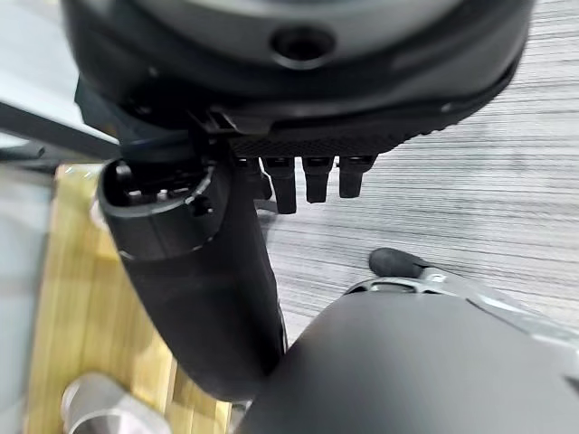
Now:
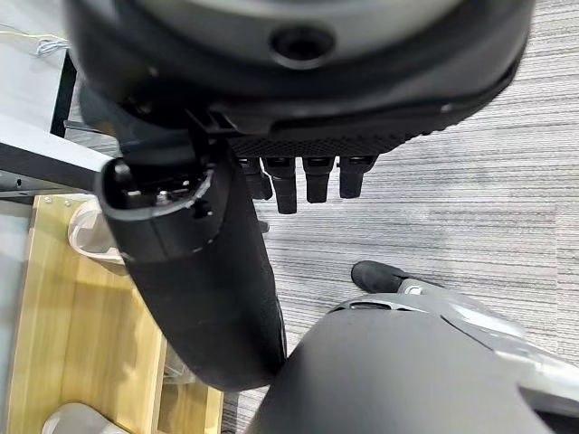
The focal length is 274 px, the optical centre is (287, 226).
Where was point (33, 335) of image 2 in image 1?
[55, 307]
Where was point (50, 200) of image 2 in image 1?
[71, 171]
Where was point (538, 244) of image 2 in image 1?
[572, 239]
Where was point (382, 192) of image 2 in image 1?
[406, 176]
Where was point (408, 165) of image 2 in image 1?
[438, 149]
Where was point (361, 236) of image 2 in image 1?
[381, 222]
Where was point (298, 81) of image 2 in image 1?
on the gripper
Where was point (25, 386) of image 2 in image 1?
[47, 355]
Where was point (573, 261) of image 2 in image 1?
out of view
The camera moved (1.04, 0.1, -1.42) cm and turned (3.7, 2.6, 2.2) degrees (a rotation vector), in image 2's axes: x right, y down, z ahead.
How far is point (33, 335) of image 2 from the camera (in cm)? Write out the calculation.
Same point in image 1: (55, 307)
Lens distortion: small
With the camera's turn undone = (55, 307) rotated by (-3.7, -2.6, -2.2) degrees = (31, 340)
Disparity in y = 340 - 335 = 5 px, too small to triangulate
Depth: about 44.6 cm
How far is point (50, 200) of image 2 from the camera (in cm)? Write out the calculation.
Same point in image 1: (71, 171)
Lens distortion: small
With the camera's turn undone = (71, 171) rotated by (-3.7, -2.6, -2.2) degrees = (51, 196)
Disparity in y = 196 - 200 = -4 px, too small to triangulate
Depth: about 46.9 cm
